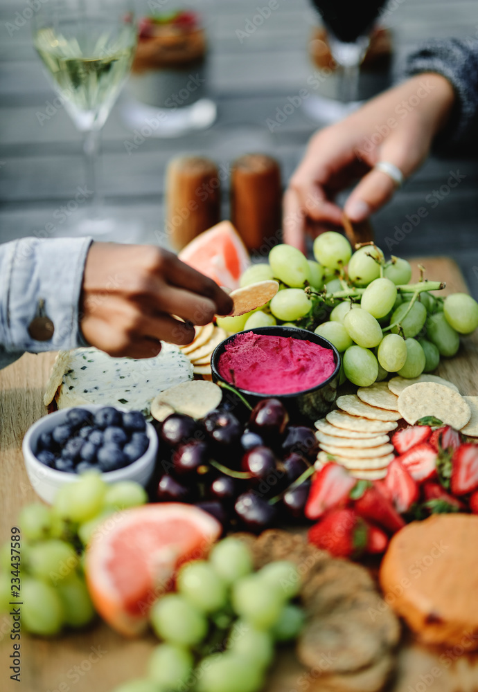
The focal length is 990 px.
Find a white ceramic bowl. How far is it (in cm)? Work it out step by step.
Pixel: (58, 479)
Opposite edges: (23, 457), (155, 459)
Span in pixels = √((155 - 23)² + (459 - 457)²) = 132 px
Real span ≈ 8.4 cm
Distance = focal length × real span / span in pixels = 990 × 8.4 / 132 = 63.0 cm
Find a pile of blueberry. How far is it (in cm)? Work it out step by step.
Pixel: (93, 441)
Opposite edges: (35, 453), (145, 431)
Span in pixels = √((145 - 35)² + (453 - 431)²) = 112 px
Real span ≈ 7.2 cm
Distance = focal length × real span / span in pixels = 990 × 7.2 / 112 = 63.6 cm
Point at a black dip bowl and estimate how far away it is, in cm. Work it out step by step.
Pixel: (296, 400)
Opposite edges: (220, 343), (335, 398)
Span in pixels = √((335 - 220)² + (398 - 343)²) = 127 px
Real span ≈ 8.9 cm
Distance = focal length × real span / span in pixels = 990 × 8.9 / 127 = 69.4 cm
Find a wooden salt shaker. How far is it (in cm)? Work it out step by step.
Pixel: (255, 198)
Opposite edges: (255, 153), (257, 249)
Span in pixels = √((257 - 255)² + (249 - 153)²) = 96 px
Real span ≈ 9.3 cm
Distance = focal length × real span / span in pixels = 990 × 9.3 / 96 = 95.9 cm
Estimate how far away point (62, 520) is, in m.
0.591
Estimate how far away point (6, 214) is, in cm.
104.6
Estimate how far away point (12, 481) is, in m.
0.675
